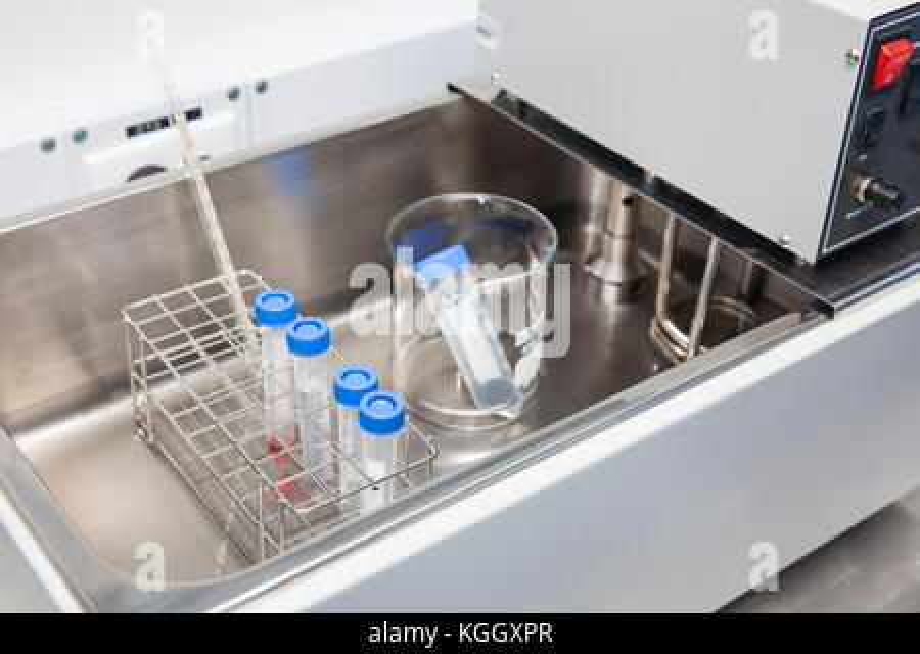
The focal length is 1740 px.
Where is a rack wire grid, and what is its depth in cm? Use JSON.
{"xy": [238, 426], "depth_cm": 105.9}
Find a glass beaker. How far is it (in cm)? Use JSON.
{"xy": [469, 307], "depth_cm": 107.8}
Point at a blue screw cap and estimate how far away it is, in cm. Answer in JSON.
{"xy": [442, 262], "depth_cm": 107.2}
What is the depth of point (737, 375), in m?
0.952
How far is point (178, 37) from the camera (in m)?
1.241
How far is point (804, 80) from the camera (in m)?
0.939
